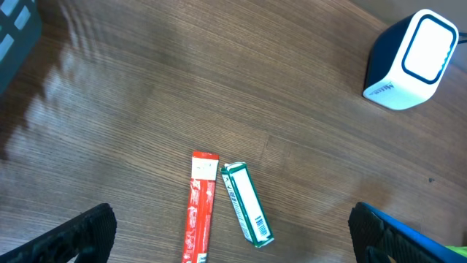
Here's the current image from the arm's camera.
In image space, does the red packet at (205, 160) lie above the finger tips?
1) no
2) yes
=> 2)
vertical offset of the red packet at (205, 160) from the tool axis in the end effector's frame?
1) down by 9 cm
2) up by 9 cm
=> 1)
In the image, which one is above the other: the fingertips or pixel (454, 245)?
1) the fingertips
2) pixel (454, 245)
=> 1)
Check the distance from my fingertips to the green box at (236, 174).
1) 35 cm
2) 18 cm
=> 2)
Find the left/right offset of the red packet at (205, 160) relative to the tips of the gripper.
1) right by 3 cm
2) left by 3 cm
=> 2)
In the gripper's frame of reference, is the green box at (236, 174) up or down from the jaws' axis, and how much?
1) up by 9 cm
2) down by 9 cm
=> 2)
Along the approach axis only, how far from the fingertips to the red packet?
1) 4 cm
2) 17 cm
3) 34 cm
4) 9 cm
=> 2)
